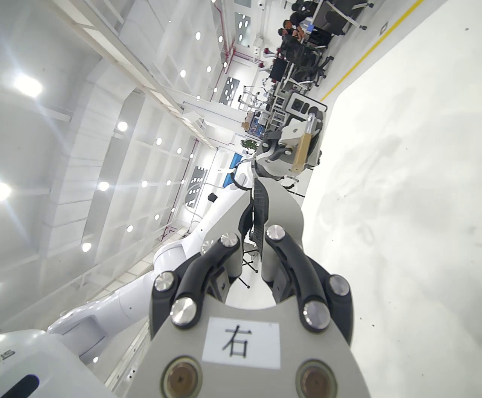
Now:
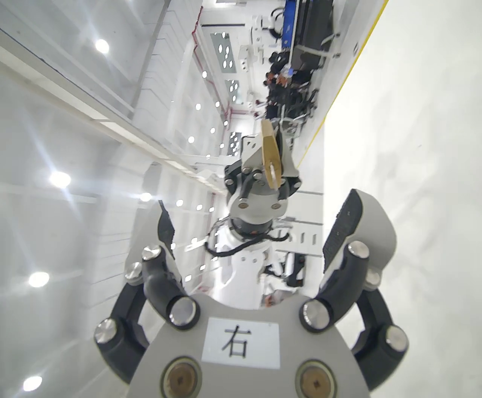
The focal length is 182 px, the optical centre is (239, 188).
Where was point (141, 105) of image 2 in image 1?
[132, 17]
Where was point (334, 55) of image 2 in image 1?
[360, 26]
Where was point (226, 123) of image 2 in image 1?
[225, 64]
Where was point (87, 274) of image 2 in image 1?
[53, 194]
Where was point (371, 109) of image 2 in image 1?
[382, 104]
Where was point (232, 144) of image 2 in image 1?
[226, 91]
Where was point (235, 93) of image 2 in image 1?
[243, 31]
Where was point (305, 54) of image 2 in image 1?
[332, 13]
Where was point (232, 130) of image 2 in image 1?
[230, 75]
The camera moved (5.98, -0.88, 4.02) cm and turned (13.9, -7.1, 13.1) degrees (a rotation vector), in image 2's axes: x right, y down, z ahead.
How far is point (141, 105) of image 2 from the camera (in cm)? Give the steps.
Same point in image 1: (132, 17)
Lens distortion: too large to triangulate
Depth ≈ 354.4 cm
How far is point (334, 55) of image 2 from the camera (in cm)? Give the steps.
Same point in image 1: (360, 26)
Lens distortion: too large to triangulate
Depth ≈ 257.4 cm
